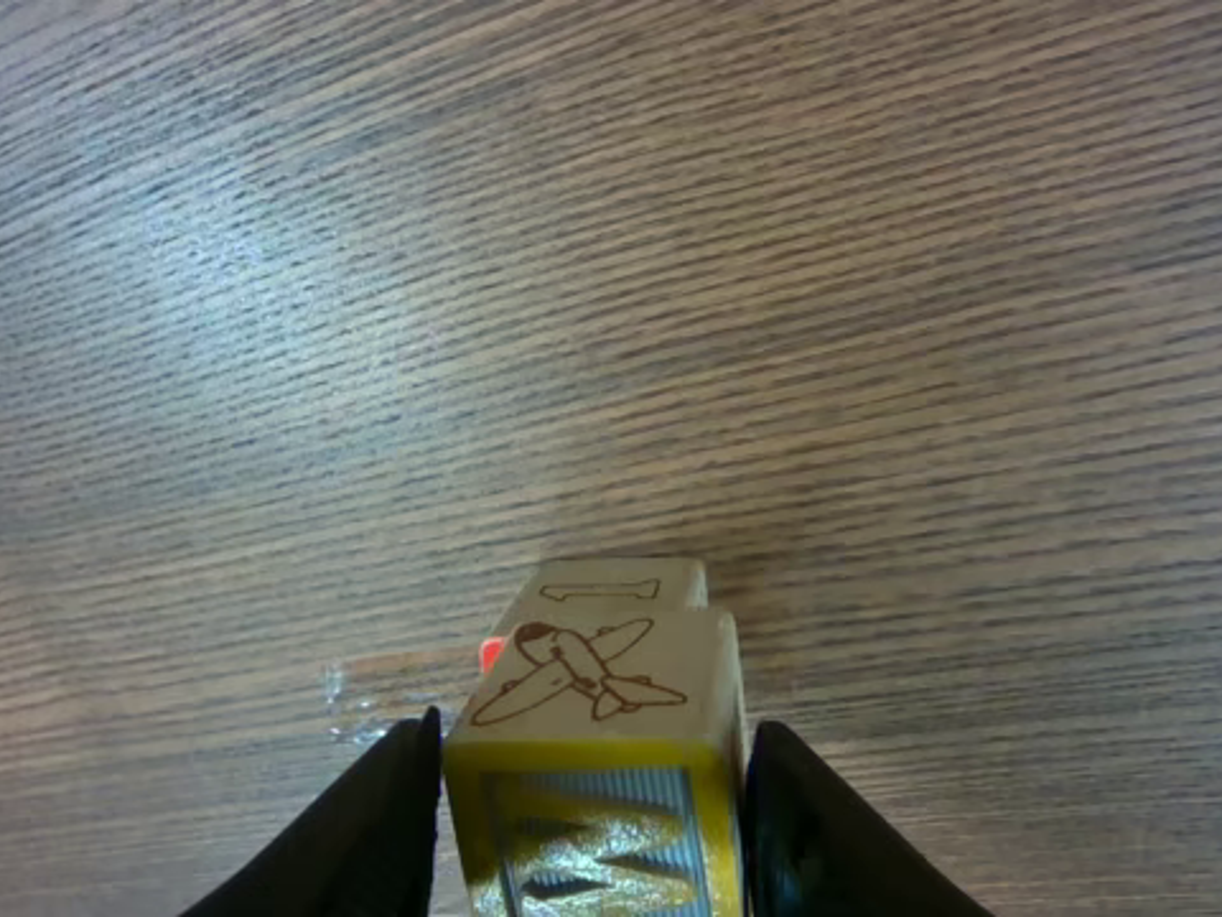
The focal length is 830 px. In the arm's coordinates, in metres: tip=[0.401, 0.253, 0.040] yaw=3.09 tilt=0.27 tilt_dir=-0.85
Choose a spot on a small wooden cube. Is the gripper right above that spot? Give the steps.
Small wooden cube: at (591, 750)
Where the gripper would land: (591, 760)
Gap right in the picture ≈ 0.002 m
Gap up in the picture ≈ 0.007 m
Picture right, in the arm's axes = (cos(yaw), sin(yaw)) = (cos(3.09), sin(3.09)) = (-0.999, 0.052)
Picture up, in the arm's axes = (-sin(yaw), cos(yaw)) = (-0.052, -0.999)
Move = gap right × picture right + gap up × picture up = 0.002 × (-0.999, 0.052) + 0.007 × (-0.052, -0.999) = (-0.002, -0.007) m
New position = tip + move = (0.401, 0.253) + (-0.002, -0.007) = (0.399, 0.246) m
Distance to move = √((-0.002)² + (-0.007)²) = 0.007 m
Lined up (within 0.02 m)? 0.007 < 0.02, so yes
